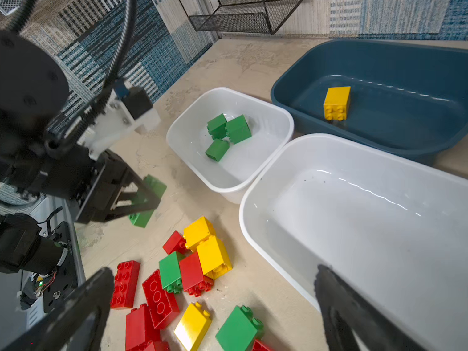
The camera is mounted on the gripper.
From the camera's view, the hand is located, with respect to the small green brick located at 169,270, on the right.
In this image, the farther of the green lego located at 241,328 and the yellow lego located at 194,323 from the gripper's fingertips is the yellow lego.
To sit at the horizontal centre of the frame, the blue tub located at 424,91 should move left.
In image terms, the vertical direction the green lego located at 241,328 must move to reach the small green brick located at 169,270 is up.
Considering only the image's vertical axis, the way the blue tub located at 424,91 lies from the small green brick located at 169,270 is up.
